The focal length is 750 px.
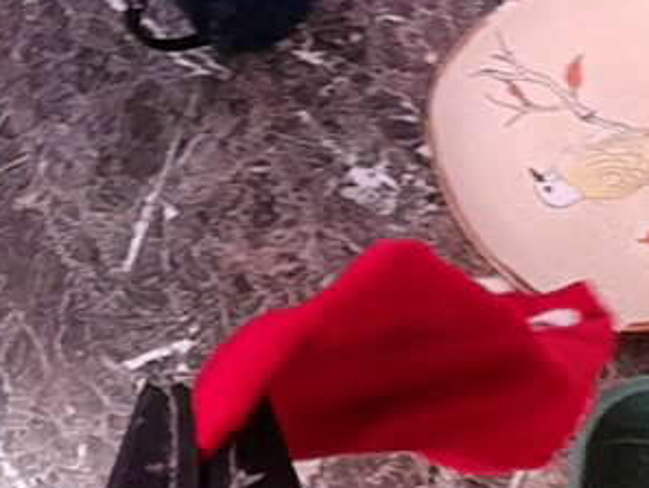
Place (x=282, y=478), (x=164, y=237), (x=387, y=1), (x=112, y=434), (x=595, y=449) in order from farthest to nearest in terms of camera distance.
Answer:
(x=387, y=1), (x=164, y=237), (x=112, y=434), (x=595, y=449), (x=282, y=478)

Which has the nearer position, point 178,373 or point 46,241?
point 178,373

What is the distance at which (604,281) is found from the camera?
0.34 metres

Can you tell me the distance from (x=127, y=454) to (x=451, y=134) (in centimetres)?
33.1

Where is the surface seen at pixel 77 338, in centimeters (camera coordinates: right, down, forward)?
(-13.5, 5.4, 39.6)

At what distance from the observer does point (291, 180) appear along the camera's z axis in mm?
409

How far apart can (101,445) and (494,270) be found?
219mm

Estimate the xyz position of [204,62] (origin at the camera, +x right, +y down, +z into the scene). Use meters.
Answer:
(-0.074, -0.113, 0.451)

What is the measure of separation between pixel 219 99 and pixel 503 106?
167 millimetres

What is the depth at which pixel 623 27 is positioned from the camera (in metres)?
0.38

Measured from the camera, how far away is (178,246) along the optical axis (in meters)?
0.41

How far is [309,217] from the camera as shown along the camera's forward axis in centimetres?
39.8

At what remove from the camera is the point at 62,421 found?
379 mm

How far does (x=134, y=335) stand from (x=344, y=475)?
0.14 metres

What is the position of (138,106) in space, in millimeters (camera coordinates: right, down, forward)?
(-115, -85, 448)

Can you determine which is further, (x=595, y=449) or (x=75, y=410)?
(x=75, y=410)

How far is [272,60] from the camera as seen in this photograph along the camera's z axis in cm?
44.2

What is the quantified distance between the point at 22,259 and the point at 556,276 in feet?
0.98

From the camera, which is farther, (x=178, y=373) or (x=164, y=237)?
(x=164, y=237)

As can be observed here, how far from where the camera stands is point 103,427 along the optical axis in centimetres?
37.4

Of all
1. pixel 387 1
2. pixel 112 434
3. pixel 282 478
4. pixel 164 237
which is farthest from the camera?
pixel 387 1

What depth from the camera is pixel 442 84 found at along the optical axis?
0.38 metres

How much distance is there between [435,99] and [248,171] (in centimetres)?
11.2
